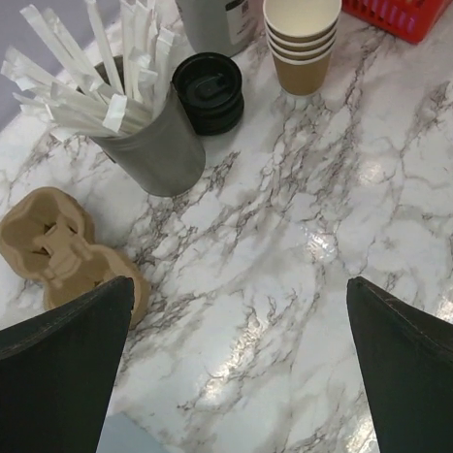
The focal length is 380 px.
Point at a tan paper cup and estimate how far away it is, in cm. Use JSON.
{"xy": [296, 19], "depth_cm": 43.8}
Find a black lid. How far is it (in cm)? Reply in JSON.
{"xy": [208, 80], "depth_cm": 50.3}
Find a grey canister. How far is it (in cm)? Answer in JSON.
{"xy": [220, 26], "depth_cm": 52.1}
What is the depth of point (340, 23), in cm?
57.2
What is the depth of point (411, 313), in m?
0.104
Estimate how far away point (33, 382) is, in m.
0.083
